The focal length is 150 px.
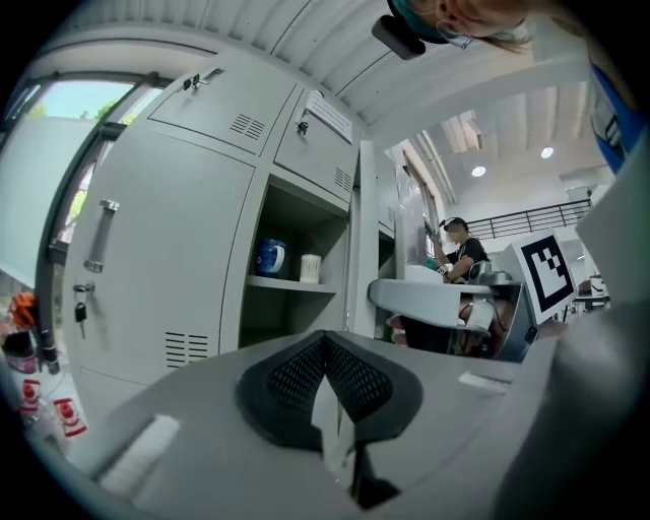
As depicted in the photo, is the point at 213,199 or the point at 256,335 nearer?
the point at 213,199

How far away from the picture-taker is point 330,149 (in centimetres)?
41.2

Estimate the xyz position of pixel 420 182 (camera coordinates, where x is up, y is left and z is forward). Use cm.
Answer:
(246.7, -313.7, 425.0)

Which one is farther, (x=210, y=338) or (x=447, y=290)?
(x=210, y=338)

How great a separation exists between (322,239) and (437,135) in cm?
514.1

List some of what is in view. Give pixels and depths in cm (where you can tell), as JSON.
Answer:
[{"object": "white cup", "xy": [311, 268], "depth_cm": 40.9}, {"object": "lockers", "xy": [152, 255]}, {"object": "blue mug", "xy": [270, 257], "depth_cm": 34.1}]

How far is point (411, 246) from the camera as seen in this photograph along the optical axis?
0.763 m

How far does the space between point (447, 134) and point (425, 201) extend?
2.099 metres

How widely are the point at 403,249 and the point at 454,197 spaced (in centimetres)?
688.5

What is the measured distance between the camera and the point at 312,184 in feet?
1.162

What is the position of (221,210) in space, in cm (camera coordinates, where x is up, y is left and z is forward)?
(7.9, 17.4, 22.5)

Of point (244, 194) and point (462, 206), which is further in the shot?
point (462, 206)

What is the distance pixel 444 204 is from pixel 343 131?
22.068 feet

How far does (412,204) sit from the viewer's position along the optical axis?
0.871 m

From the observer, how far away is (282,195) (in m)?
0.353

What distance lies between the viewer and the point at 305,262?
1.350 feet

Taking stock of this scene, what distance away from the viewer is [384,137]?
1293mm

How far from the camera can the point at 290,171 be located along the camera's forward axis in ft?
1.053
